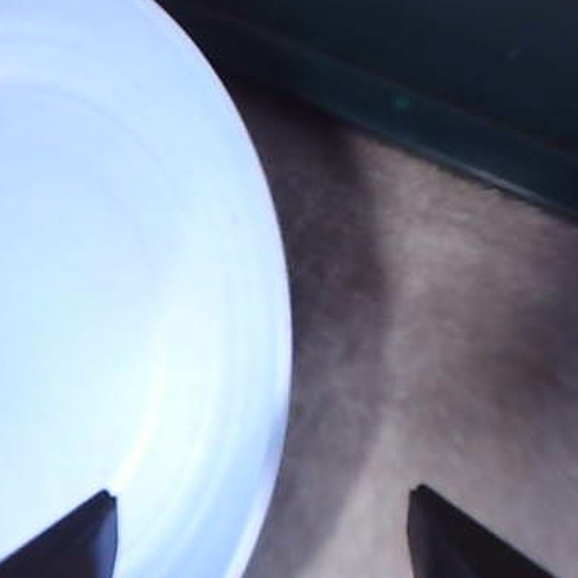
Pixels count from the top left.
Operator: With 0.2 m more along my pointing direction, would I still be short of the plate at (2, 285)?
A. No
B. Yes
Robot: A.
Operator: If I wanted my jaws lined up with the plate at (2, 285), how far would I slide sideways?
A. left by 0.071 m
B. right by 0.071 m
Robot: A.
